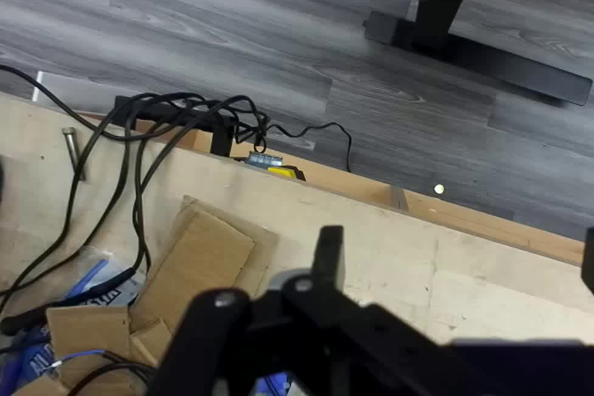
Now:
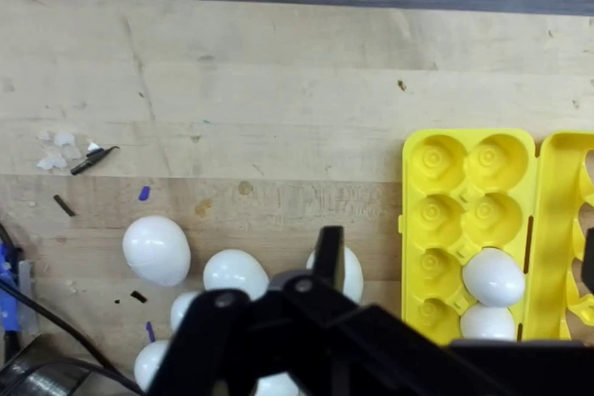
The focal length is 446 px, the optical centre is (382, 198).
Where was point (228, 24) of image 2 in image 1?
[503, 260]
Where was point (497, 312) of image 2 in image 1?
out of view
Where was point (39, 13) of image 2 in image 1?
[383, 222]
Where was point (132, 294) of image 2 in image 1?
out of view
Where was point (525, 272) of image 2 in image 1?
out of view
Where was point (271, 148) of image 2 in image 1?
hidden
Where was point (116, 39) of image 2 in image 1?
[425, 250]
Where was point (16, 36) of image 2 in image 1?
[361, 231]
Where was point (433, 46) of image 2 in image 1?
out of view
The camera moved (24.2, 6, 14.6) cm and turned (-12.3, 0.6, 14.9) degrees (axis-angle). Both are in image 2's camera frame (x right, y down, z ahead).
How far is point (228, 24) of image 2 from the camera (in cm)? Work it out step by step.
Match in image 1: (503, 260)
Lens distortion: small
Without the rotation = (503, 260) rotated by (12.3, -0.6, -14.9) degrees = (498, 132)
Disparity in x = 498 - 228 = 270 px
Pixels from centre = 498 - 382 = 116 px
Depth = (focal length × move right - pixels from centre × move ahead) / disparity = (446 × 24.2 - 116 × 14.6) / 270 = (10793.2 - 1693.6) / 270 = 9099.6 / 270 = 33.7 cm
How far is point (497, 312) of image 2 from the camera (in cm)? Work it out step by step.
Match in image 1: out of view, so can't triangulate
Depth ≈ 37.0 cm
